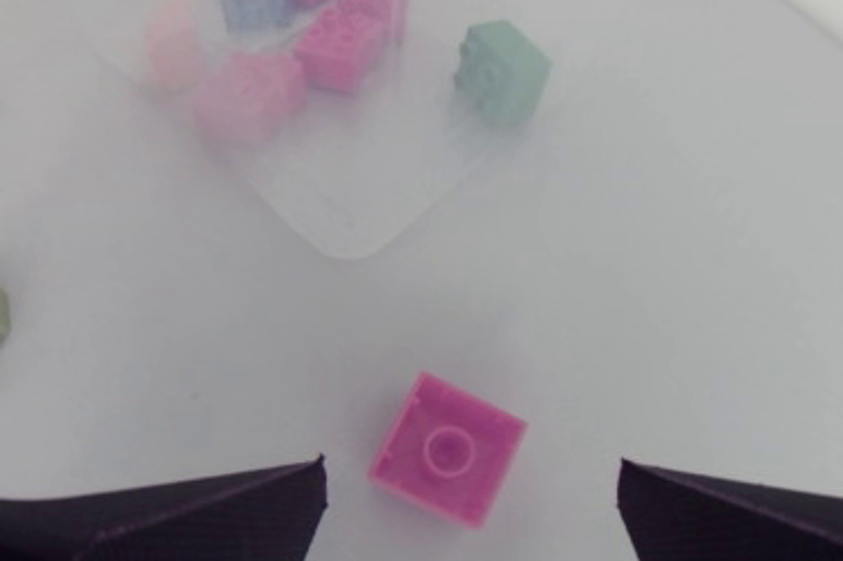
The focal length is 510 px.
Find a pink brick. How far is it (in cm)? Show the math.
Location: (450, 443)
Endpoints: (421, 507), (473, 398)
Apparent size = √((473 − 421)² + (507 − 398)²) = 121 px
True size ≈ 3.1 cm
Distance from the camera = focal length × true size ÷ apparent size = 510 × 3.1 ÷ 121 = 13.1 cm
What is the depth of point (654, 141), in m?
0.211
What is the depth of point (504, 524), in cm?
14.3
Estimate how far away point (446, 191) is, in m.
0.179
